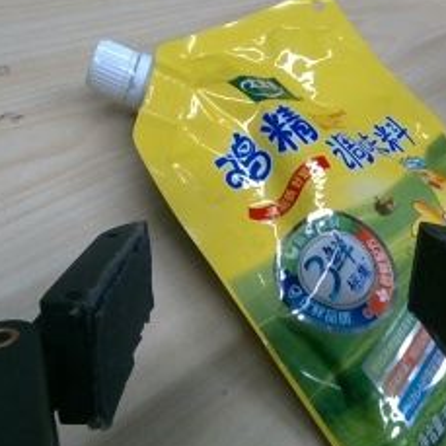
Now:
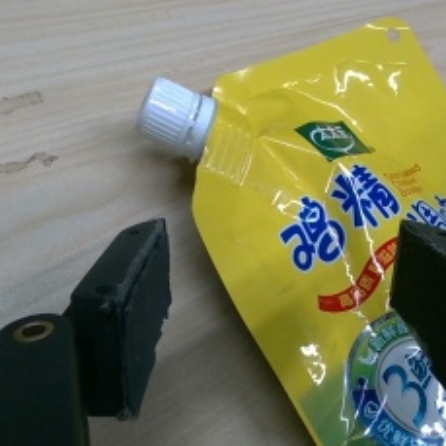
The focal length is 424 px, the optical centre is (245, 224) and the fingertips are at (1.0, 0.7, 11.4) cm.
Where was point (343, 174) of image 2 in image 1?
[269, 112]
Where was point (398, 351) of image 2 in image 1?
[317, 245]
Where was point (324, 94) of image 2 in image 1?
[255, 55]
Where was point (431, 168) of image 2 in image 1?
[354, 111]
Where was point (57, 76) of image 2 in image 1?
[22, 53]
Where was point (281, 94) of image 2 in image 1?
[217, 57]
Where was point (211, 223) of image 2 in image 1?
[153, 152]
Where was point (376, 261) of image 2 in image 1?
[297, 177]
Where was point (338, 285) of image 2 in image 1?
[266, 199]
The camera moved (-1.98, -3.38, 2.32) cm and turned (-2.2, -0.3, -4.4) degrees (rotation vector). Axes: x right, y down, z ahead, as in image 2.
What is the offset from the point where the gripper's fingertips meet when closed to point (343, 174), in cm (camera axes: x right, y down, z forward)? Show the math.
Match in image 1: (269, 112)
Lens distortion: small
With the camera's turn undone = (269, 112) rotated by (2.2, 0.3, 4.4) degrees = (281, 97)
Disparity in y = 97 - 174 = -77 px
Pixels from centre = 97 - 224 = -127 px
Depth = (focal length * move down - pixels from centre * move ahead) / disparity = (424 * (-3.38) - (-127) * 2.32) / (-77) = (-1433.12 - (-294.64)) / (-77) = -1138.48 / (-77) = 14.8 cm
Right of the camera = (x - centre x) * depth / focal length = (343 - 245) * 14.8 / 424 = 3.4 cm
Down from the camera = (y - centre y) * depth / focal length = (174 - 224) * 14.8 / 424 = -1.7 cm
From the fingertips = (right, down, depth) - fingertips = (3.4, -1.7, 14.8) - (1.0, 0.7, 11.4) = (2.4, -2.4, 3.4) cm
Between the fingers? no
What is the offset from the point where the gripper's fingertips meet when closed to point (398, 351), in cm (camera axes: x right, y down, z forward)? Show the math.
Match in image 1: (317, 245)
Lens distortion: small
With the camera's turn undone = (317, 245) rotated by (2.2, 0.3, 4.4) degrees = (318, 234)
Disparity in y = 234 - 351 = -117 px
Pixels from centre = 234 - 224 = 10 px
Depth = (focal length * move down - pixels from centre * move ahead) / disparity = (424 * (-3.38) - 10 * 2.32) / (-117) = (-1433.12 - 23.2) / (-117) = -1456.32 / (-117) = 12.4 cm
Right of the camera = (x - centre x) * depth / focal length = (398 - 245) * 12.4 / 424 = 4.5 cm
Down from the camera = (y - centre y) * depth / focal length = (351 - 224) * 12.4 / 424 = 3.7 cm
From the fingertips = (right, down, depth) - fingertips = (4.5, 3.7, 12.4) - (1.0, 0.7, 11.4) = (3.5, 3.0, 1.0) cm
Between the fingers? no
